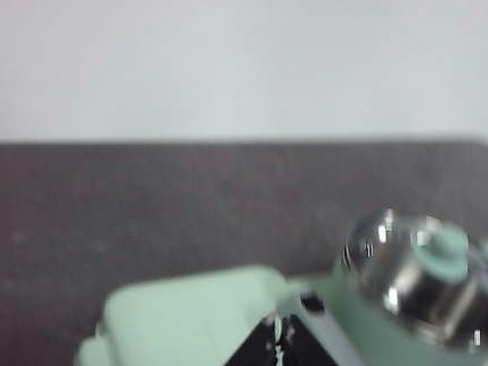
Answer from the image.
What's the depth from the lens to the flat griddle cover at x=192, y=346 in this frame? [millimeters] 392
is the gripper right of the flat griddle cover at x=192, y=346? Yes
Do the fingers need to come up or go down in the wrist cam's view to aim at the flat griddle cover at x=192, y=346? down
